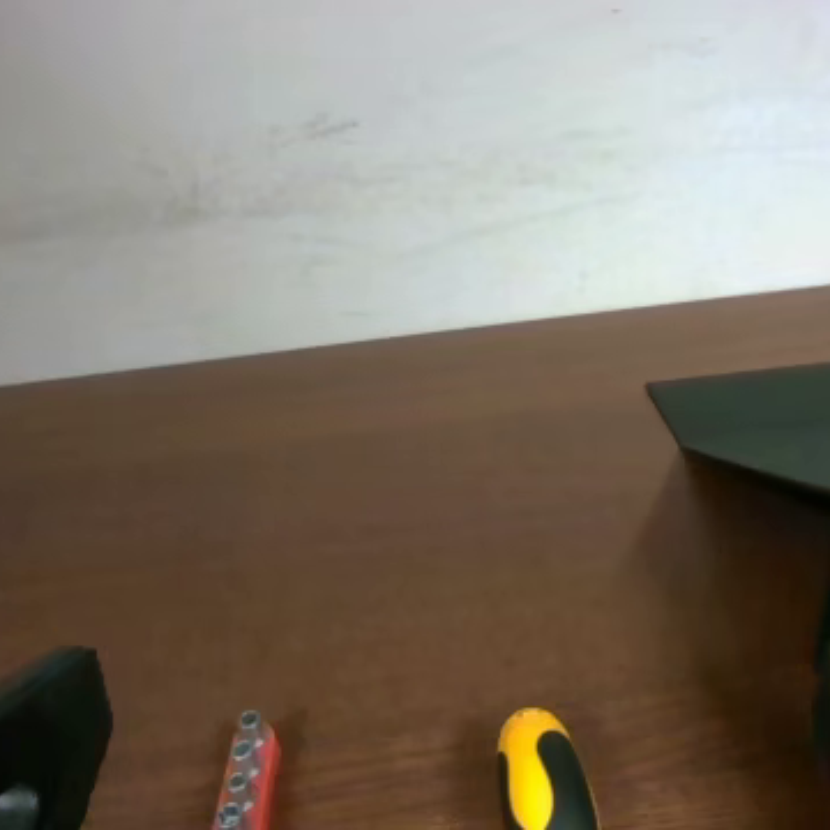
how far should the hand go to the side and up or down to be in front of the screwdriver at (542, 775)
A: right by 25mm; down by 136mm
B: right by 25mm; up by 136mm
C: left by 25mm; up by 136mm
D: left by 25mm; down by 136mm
A
